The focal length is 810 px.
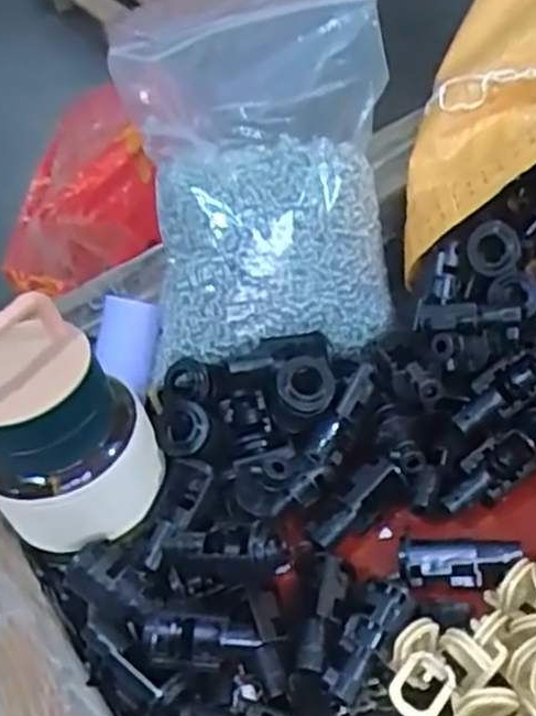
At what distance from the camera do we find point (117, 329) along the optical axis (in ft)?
1.504

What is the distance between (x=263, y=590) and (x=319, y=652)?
0.123 feet

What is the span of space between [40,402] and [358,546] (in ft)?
0.515

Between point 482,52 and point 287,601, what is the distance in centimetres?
30.7

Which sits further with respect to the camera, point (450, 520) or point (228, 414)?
point (228, 414)

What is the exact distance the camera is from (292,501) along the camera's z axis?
15.26 inches

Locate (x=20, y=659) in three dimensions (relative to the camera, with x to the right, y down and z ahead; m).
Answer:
(-0.108, 0.132, 0.355)

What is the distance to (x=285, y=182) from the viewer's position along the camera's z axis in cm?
41.7

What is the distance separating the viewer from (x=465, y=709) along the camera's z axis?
0.293 m

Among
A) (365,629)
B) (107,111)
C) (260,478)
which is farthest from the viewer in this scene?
(107,111)

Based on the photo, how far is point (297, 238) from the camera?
41.2 cm

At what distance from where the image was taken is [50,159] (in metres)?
0.794

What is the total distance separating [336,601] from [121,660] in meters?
0.091

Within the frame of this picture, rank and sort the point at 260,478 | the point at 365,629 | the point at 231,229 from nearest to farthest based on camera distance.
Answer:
the point at 365,629 → the point at 260,478 → the point at 231,229

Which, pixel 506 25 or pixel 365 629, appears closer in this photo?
pixel 365 629

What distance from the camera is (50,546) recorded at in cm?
37.9

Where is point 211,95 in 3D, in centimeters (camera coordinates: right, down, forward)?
(-2.9, -13.9, 44.5)

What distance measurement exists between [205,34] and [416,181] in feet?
0.442

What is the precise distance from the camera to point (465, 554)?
33.9cm

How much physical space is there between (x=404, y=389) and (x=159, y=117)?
194 millimetres

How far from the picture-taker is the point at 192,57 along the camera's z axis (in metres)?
0.421

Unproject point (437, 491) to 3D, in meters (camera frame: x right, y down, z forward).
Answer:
(0.080, 0.063, 0.372)

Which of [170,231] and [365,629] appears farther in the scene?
[170,231]
